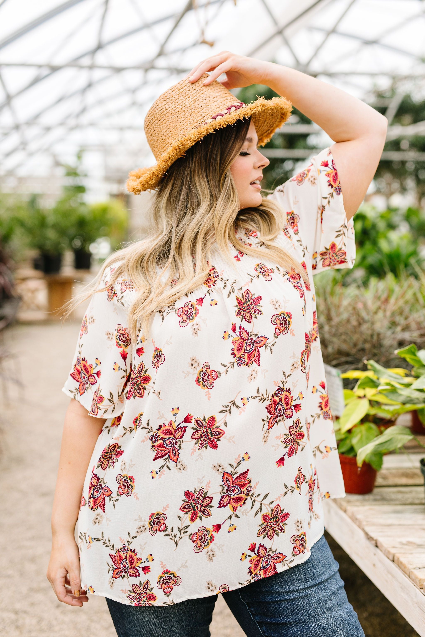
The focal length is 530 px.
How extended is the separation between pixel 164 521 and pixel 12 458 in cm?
245

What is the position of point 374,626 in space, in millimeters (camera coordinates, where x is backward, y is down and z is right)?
(-1772, 1040, 547)

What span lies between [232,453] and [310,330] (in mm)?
327

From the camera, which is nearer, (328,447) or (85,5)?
(328,447)

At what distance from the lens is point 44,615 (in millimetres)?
1865

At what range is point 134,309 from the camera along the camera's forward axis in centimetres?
101

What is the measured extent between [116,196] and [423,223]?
785 cm

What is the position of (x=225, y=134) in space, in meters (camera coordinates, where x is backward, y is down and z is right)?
(-1.11, -0.39, 0.03)

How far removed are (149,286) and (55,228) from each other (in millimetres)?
7268

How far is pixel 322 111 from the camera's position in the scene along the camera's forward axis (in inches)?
49.1

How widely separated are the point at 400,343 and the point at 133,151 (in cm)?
992

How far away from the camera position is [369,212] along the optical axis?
14.5ft

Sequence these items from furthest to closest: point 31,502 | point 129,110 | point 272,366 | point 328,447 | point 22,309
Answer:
point 129,110
point 22,309
point 31,502
point 328,447
point 272,366

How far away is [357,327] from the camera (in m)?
2.12

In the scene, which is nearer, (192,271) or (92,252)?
(192,271)

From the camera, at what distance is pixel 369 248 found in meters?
3.60

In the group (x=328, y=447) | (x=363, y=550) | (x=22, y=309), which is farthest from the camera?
(x=22, y=309)

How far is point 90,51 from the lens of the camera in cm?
594

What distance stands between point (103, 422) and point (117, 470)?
0.12 meters

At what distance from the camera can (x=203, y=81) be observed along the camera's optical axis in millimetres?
1137

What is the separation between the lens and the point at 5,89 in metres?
5.13

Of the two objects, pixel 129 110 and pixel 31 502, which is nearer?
pixel 31 502

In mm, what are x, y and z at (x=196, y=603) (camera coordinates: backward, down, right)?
(-1022, 556, -31)
